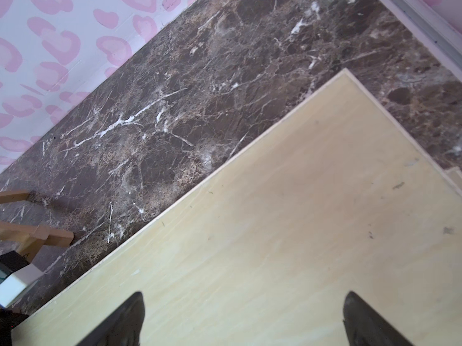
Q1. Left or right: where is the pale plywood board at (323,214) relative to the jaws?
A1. In the photo, the pale plywood board at (323,214) is found to the right of the gripper.

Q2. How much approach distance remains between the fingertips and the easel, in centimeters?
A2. Projected onto the approach axis, the distance from the fingertips to the easel comes to 14.3 centimetres.

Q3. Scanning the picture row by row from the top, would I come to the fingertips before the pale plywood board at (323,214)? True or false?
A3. False.

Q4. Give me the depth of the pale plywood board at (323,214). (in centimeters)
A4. From the lens, the pale plywood board at (323,214) is about 17.9 centimetres away.

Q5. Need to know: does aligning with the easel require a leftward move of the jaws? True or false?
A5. true

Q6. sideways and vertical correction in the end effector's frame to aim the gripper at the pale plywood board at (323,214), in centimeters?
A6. The in-plane displacement from the gripper axis to the pale plywood board at (323,214) amounts to 6.9 centimetres right and 3.0 centimetres down.

